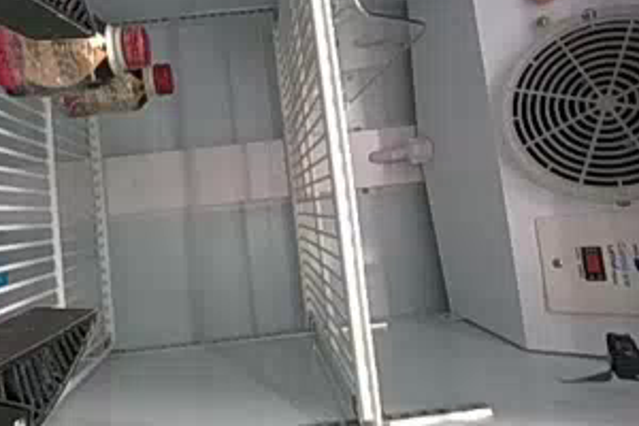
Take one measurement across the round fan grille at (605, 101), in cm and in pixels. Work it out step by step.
Real size: about 17.4 cm
Edge pixels: (605, 13), (605, 199)
Size in the image = 199 - 13 = 186 px
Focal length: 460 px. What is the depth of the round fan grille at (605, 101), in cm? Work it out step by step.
Depth = focal length * real size / size in the image = 460 * 17.4 / 186 = 43.0 cm
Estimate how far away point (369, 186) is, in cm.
67.9
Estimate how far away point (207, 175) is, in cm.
66.8
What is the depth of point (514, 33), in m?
0.481
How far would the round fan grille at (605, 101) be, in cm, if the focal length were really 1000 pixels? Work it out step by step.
Depth = focal length * real size / size in the image = 1000 * 17.4 / 186 = 93.5 cm
